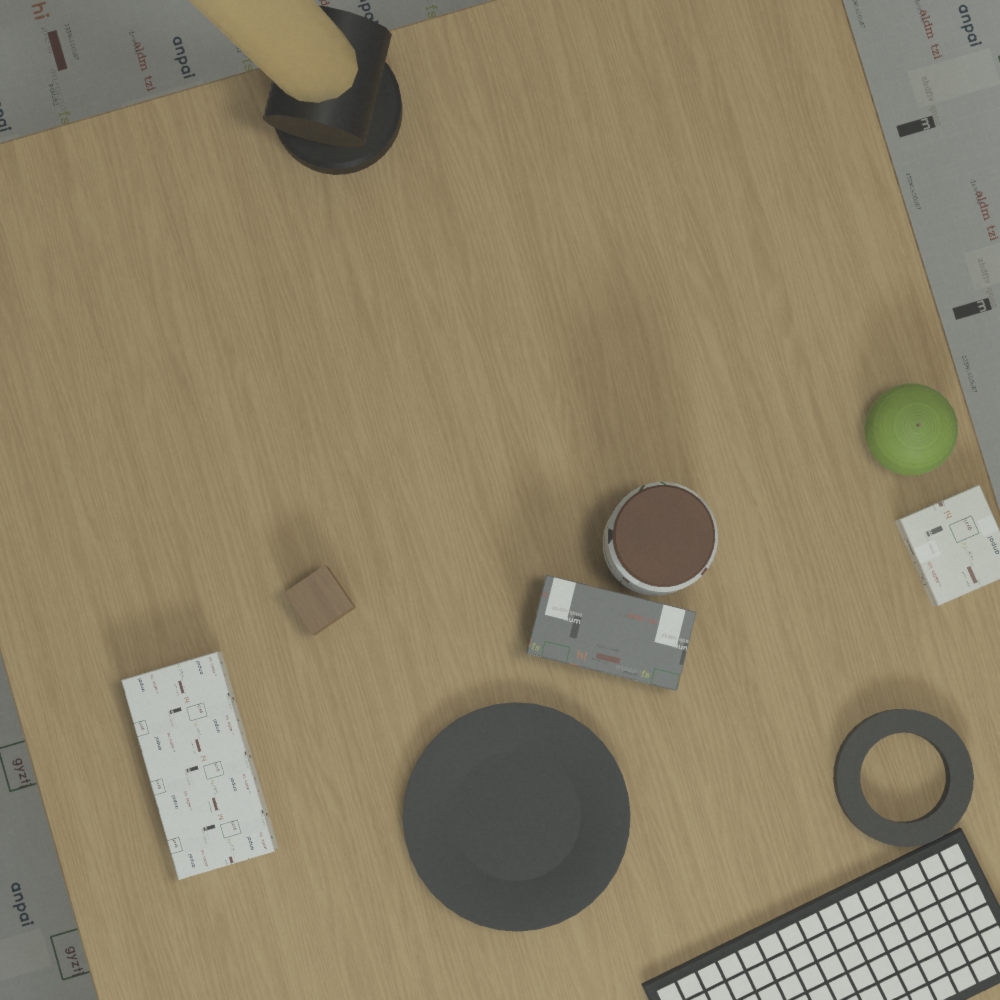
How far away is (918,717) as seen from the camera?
7.076 ft

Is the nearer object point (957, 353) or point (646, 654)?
point (646, 654)

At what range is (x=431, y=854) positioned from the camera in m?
2.16

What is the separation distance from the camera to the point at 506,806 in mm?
2173

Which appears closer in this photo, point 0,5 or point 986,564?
point 986,564

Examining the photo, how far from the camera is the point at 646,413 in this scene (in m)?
2.20

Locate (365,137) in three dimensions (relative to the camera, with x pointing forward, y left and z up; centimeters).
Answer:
(207.9, 10.9, 29.5)

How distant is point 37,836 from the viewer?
3.11 meters

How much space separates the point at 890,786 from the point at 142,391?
723 mm

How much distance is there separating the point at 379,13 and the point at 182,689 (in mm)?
1286

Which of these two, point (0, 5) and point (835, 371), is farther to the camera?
point (0, 5)

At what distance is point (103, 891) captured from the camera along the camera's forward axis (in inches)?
85.54

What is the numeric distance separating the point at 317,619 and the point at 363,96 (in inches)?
17.15

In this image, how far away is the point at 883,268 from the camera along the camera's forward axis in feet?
7.24

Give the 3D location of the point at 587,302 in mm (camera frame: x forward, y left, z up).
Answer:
(2205, -75, 170)

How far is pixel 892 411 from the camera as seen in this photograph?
6.995 ft

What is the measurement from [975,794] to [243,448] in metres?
0.69
